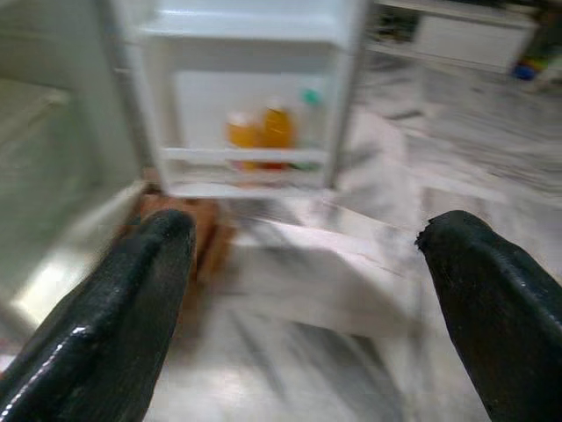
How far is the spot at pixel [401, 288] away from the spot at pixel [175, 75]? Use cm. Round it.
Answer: 79cm
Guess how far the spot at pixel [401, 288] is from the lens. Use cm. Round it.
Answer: 100cm
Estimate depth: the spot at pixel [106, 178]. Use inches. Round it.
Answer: 34in
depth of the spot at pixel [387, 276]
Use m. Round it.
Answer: 1.02m
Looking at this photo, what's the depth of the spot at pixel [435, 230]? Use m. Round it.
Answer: 0.09m
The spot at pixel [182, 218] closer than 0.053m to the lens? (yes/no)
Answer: no
